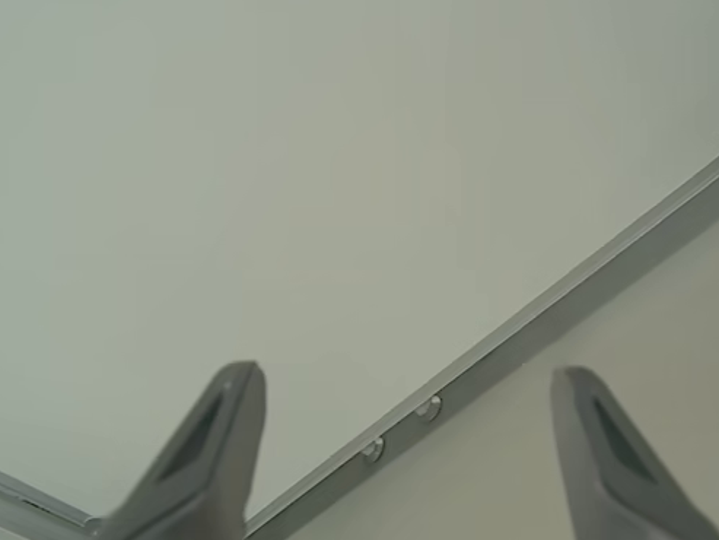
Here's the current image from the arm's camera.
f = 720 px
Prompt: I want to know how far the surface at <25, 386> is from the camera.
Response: Roughly 78.1 centimetres

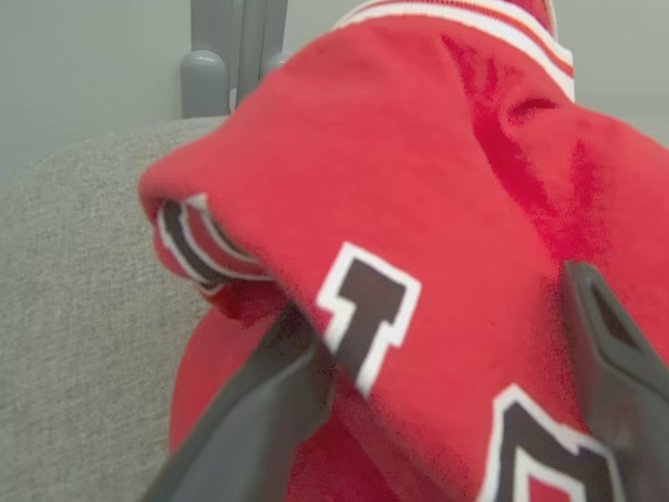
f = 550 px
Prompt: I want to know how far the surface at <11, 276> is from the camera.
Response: Roughly 20.6 centimetres

